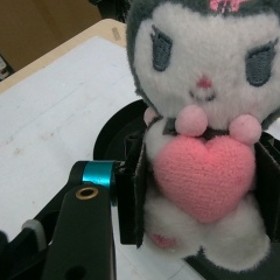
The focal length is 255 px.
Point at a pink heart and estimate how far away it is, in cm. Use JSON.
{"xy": [204, 177], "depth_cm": 7.4}
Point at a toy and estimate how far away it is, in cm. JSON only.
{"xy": [203, 123], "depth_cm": 7.8}
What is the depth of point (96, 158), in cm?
30.7
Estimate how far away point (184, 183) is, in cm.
7.5
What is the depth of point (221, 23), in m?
0.066
